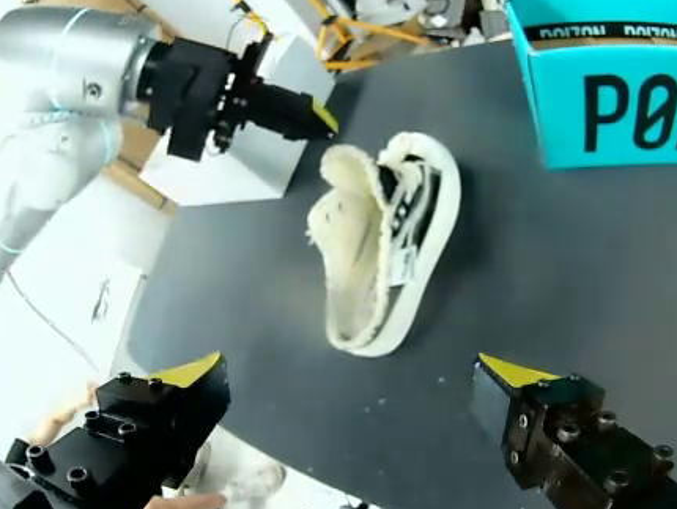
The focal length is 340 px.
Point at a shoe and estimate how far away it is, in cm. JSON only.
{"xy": [391, 224], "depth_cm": 29.0}
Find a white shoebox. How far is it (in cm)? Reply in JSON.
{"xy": [254, 170], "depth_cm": 48.8}
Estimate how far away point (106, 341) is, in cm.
100.3
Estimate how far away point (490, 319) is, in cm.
29.2
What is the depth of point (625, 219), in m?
0.253
